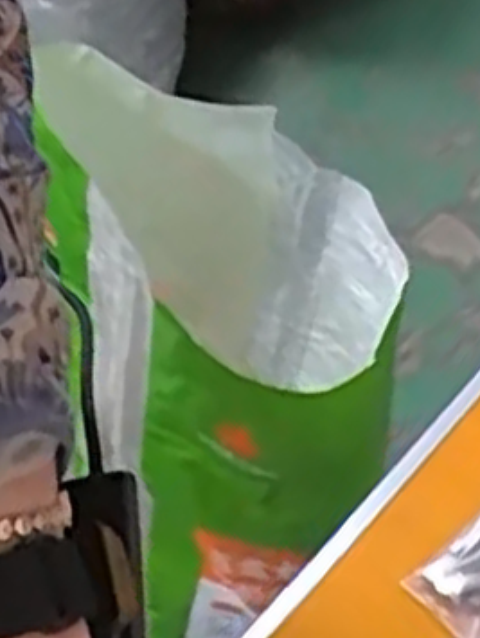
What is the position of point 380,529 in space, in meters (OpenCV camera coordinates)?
(0.072, 0.105, 0.613)

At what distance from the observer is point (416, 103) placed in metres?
1.655

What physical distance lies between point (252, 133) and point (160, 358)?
0.607ft

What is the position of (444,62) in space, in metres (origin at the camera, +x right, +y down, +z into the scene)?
(0.299, -0.374, 1.667)

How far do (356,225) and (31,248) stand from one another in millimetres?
472

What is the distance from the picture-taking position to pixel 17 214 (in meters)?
0.388

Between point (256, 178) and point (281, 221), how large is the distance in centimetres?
4.2

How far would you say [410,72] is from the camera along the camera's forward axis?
5.525ft

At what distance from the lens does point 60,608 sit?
360mm

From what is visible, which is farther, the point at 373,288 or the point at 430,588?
the point at 373,288

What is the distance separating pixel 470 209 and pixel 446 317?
158mm

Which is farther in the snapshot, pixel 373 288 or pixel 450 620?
pixel 373 288

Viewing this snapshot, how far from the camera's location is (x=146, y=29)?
5.449ft

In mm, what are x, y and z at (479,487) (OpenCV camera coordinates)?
(124, 86, 616)

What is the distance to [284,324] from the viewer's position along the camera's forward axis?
1034 millimetres

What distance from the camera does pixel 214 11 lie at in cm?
180.9

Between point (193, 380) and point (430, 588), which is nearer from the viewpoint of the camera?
point (430, 588)

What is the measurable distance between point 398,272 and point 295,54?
3.245 feet

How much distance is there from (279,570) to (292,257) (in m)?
0.263

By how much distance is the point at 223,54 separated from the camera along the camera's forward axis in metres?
1.835

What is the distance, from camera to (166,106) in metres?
0.908
